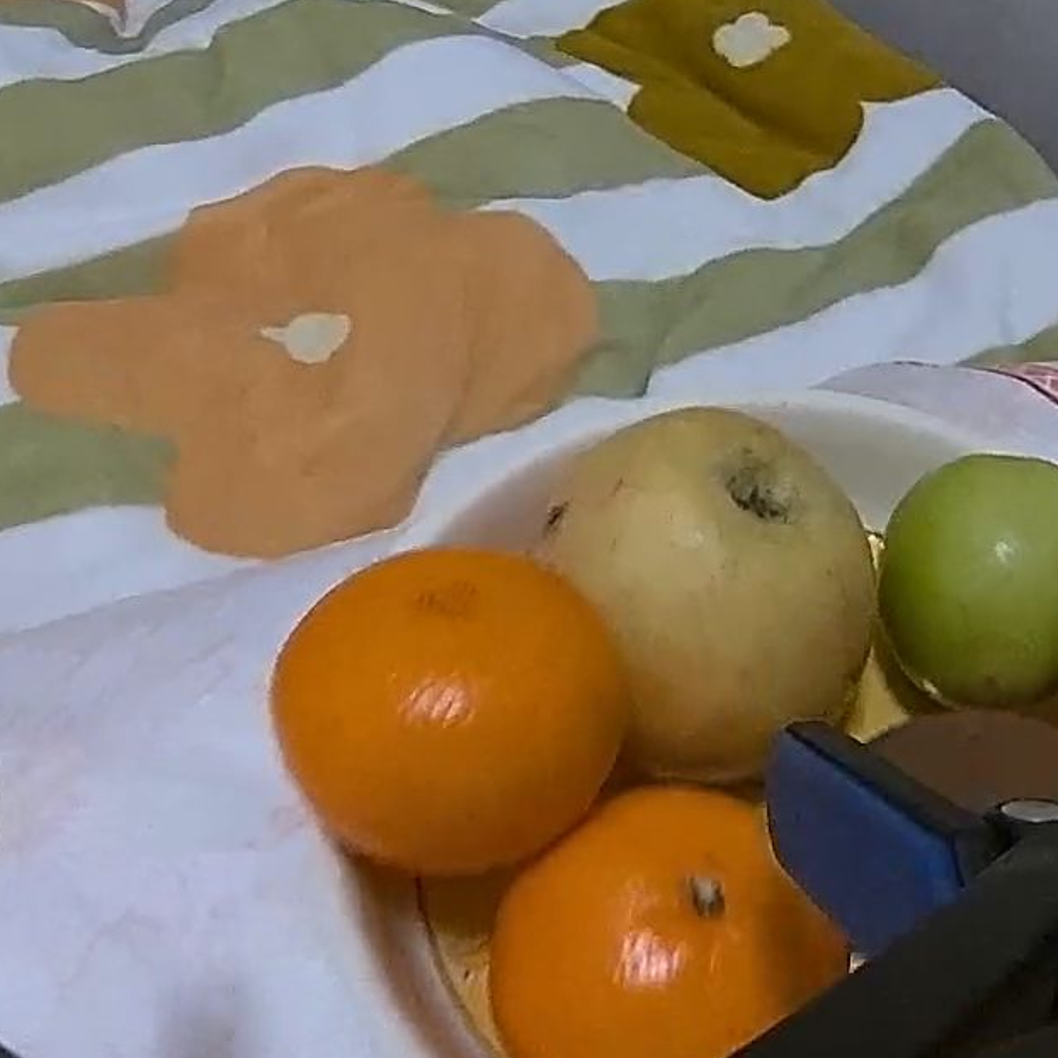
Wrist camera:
Which side of the frame, right or left, is free of the yellow apple seen at (715, 591)? left
To give the yellow apple seen at (715, 591) more sideways clearance from the kiwi seen at (1011, 762), which way should the yellow apple seen at (715, 591) be slid in the image, right or left? left
If the small green apple seen at (995, 577) were stacked directly on top of the orange seen at (448, 711), which way would the small green apple seen at (995, 577) have to shift sideways in the image: left or right? left
Suppose the arm on whichever side of the frame is closer handles the small green apple seen at (995, 577). Is that the right-side arm? yes
If someone viewed this photo upside down, would the yellow apple seen at (715, 591) look lower than the kiwi seen at (1011, 762) to them? yes
